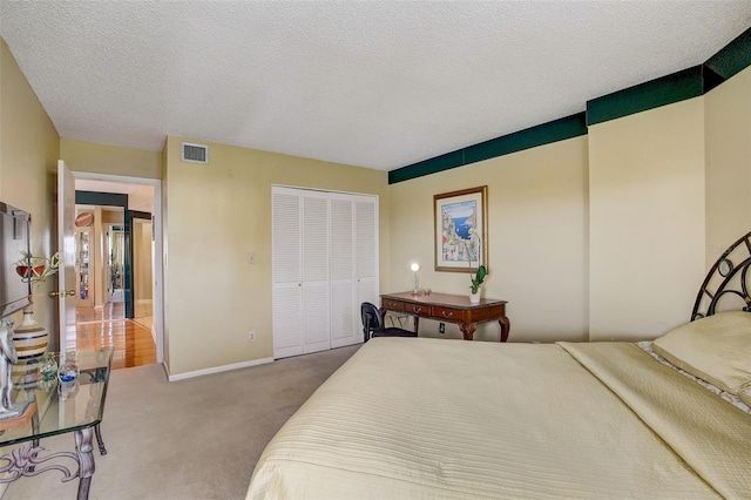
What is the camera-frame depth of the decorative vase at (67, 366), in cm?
193.4
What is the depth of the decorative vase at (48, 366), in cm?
191.7
